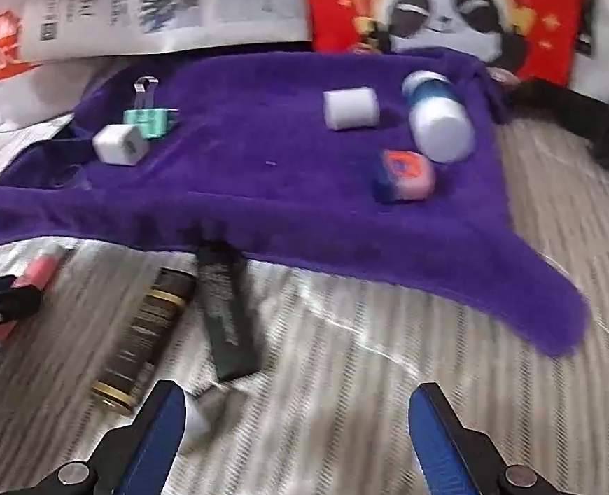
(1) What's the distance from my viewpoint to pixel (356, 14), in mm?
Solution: 322
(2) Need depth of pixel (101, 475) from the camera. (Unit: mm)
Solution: 69
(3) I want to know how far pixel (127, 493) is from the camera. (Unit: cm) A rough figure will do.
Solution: 7
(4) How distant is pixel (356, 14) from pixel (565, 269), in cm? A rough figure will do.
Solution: 26
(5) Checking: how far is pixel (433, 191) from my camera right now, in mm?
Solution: 245
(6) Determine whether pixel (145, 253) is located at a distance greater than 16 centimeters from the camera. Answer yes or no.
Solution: Yes.
